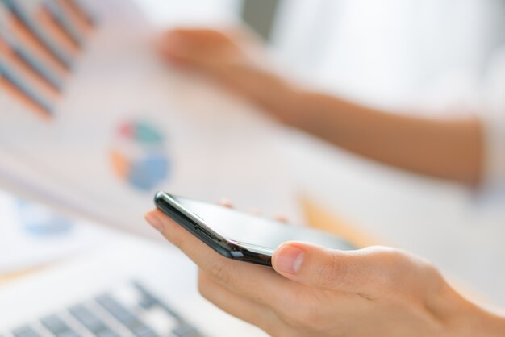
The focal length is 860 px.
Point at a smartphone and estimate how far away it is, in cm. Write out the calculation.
Pixel: (239, 229)
Opposite edges: (156, 205), (354, 248)
Apparent span = sqrt((354 - 156)**2 + (248 - 205)**2) = 203 px
Real span ~ 10.5 cm
Distance from the camera = focal length * real span / apparent span = 860 * 10.5 / 203 = 44.5 cm
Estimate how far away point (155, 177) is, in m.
0.648
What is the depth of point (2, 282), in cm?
55.5
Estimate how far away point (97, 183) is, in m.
0.587
